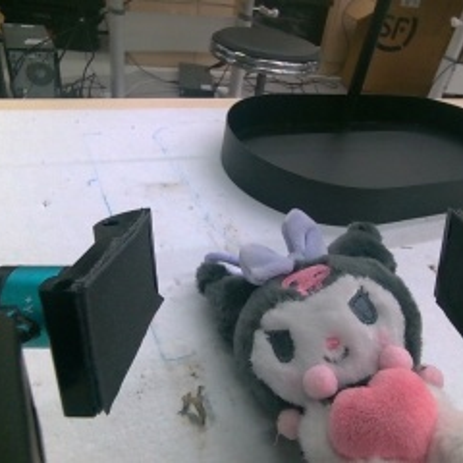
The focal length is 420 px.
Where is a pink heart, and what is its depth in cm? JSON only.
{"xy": [384, 411], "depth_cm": 10.3}
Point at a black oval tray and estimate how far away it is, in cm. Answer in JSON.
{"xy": [373, 159], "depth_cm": 36.5}
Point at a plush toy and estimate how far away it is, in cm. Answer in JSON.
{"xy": [315, 307], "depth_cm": 13.1}
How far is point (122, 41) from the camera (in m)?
1.64
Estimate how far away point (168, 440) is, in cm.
14.6
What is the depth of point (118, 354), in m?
0.08
